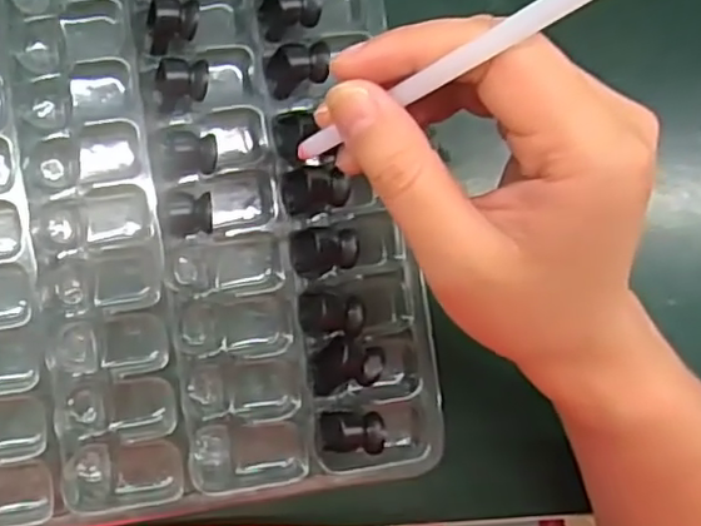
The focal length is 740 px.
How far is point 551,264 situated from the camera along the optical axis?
0.219 m

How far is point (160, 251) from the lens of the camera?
27.5cm

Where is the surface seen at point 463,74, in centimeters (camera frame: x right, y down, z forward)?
(2.8, -5.0, 20.9)

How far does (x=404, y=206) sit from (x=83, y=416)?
161mm

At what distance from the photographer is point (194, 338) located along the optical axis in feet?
0.992

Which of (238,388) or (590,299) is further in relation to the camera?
(238,388)

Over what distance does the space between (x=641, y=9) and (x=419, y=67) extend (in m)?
0.203

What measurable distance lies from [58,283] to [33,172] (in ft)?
0.154

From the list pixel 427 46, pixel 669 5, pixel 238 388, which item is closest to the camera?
pixel 427 46

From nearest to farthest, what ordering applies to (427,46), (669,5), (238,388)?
1. (427,46)
2. (238,388)
3. (669,5)

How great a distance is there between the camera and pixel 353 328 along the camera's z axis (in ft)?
0.979

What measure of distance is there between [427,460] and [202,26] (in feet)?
0.630

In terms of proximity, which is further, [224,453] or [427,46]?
[224,453]

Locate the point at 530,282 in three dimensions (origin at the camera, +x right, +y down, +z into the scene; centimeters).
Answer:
(4.6, 0.5, 22.2)

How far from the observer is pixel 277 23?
30.6cm

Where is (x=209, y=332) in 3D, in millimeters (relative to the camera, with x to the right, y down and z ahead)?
(-59, 29, 305)

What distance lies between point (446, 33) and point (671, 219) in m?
0.215

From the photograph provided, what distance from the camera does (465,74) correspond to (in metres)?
0.210

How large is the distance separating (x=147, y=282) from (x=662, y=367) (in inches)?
6.95

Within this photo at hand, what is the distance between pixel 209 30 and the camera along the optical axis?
0.294m

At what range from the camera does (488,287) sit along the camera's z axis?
0.226 meters

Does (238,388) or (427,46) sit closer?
(427,46)

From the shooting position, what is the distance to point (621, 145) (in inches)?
8.27
